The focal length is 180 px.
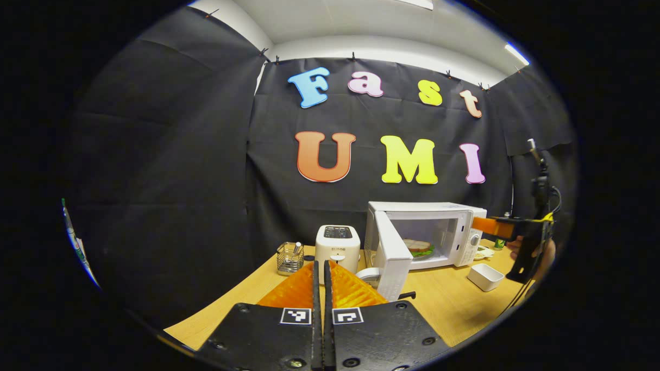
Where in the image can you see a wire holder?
(289, 258)

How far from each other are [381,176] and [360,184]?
0.426 ft

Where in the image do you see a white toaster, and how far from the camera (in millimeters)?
(338, 246), 425 millimeters

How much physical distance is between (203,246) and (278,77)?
3.952 feet

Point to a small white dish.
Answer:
(485, 276)

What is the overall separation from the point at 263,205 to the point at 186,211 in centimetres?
40.8

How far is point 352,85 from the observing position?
0.951 meters

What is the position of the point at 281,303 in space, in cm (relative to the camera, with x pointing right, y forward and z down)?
(-2.8, 7.6, 7.9)

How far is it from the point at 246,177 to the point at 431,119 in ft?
3.904

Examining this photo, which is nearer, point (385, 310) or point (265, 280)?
point (385, 310)

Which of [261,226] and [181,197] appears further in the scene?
[261,226]

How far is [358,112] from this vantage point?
0.949 meters

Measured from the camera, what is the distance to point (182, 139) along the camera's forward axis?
0.480 metres

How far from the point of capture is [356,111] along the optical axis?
3.112 feet

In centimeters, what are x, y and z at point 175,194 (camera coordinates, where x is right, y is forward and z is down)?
(-58.8, 46.5, 3.6)

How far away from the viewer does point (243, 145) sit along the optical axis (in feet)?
2.570

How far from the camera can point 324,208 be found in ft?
2.916

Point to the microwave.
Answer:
[428,233]

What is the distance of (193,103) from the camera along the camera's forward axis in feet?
1.619

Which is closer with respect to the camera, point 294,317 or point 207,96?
point 294,317

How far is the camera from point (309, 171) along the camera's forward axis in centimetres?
89.4
